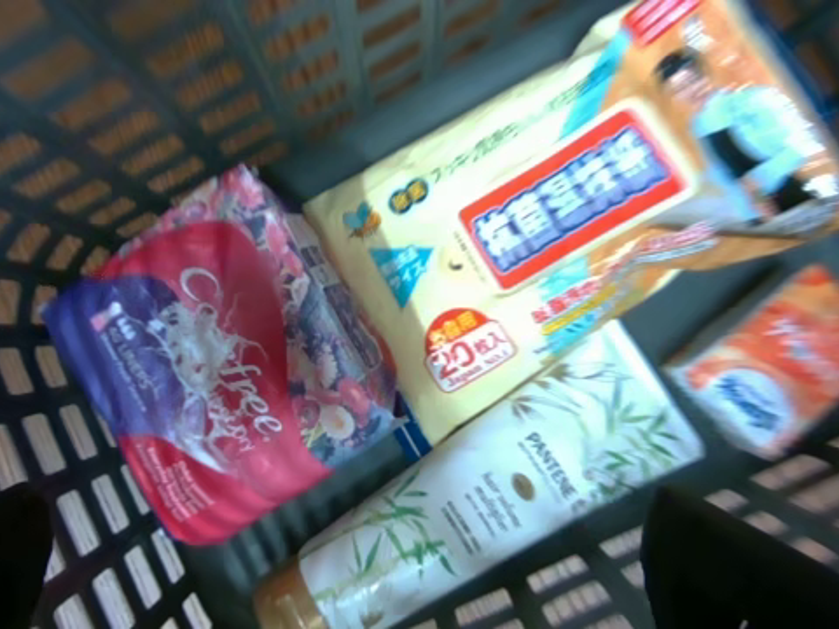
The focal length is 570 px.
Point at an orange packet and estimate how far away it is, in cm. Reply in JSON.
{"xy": [768, 374], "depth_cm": 24.2}
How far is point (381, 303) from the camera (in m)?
0.277
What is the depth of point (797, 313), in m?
0.243
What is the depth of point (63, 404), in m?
0.253
